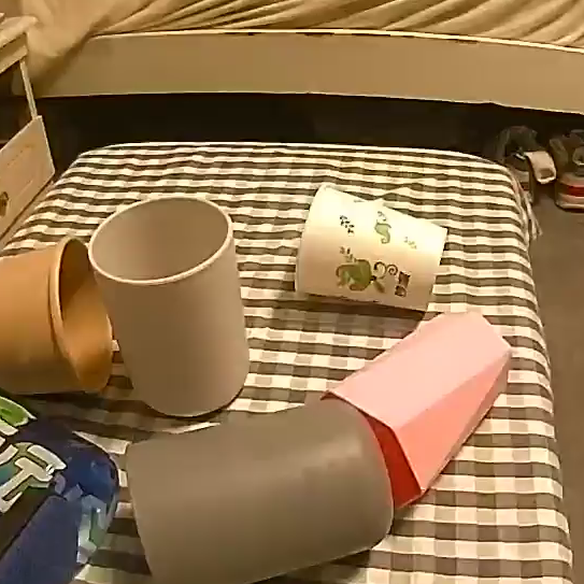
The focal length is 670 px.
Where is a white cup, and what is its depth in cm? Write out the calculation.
Location: (161, 255)
Endpoints: (112, 324), (240, 288)
Apparent size = √((240 − 112)² + (324 − 288)²) = 133 px
Physical size ≈ 6.4 cm
Depth = focal length × physical size / apparent size = 670 × 6.4 / 133 = 32.2 cm
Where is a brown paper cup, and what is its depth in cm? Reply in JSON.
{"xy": [24, 323], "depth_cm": 30.7}
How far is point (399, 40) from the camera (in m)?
1.205
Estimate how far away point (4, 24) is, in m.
1.112
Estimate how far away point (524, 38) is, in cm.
119.0
